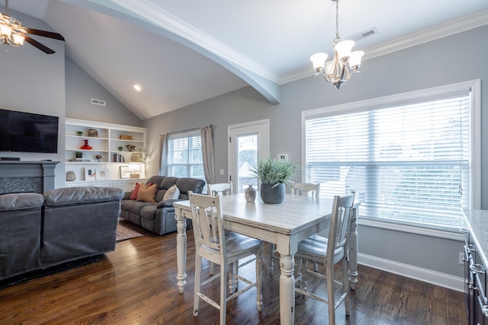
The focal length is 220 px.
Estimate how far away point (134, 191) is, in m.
5.145
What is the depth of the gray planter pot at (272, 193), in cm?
221.5
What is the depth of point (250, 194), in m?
2.318
